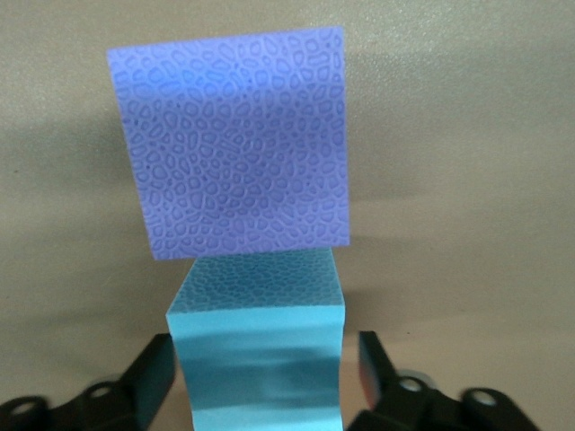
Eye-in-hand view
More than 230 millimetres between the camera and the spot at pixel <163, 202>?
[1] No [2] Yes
1
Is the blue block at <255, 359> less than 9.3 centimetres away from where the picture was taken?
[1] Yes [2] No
2
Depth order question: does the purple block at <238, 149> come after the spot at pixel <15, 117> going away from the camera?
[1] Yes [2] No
2
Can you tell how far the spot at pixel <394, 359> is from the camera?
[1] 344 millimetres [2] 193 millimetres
2
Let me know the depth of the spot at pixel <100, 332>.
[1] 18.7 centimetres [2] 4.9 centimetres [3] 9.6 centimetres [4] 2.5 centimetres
1
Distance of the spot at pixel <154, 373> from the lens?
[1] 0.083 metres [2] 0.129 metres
2
